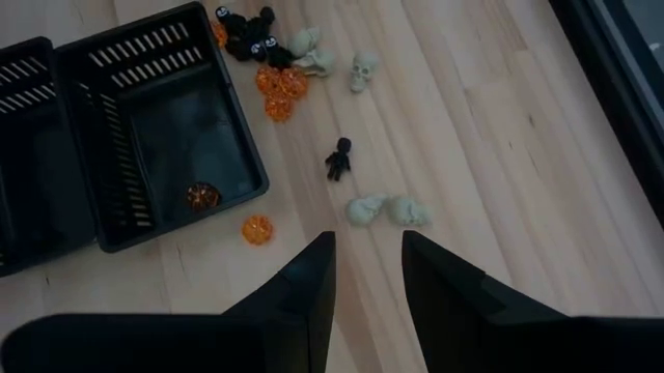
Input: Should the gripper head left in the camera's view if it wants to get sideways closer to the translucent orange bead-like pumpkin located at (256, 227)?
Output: yes
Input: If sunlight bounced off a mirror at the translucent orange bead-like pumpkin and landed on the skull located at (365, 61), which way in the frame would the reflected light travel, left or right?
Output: right
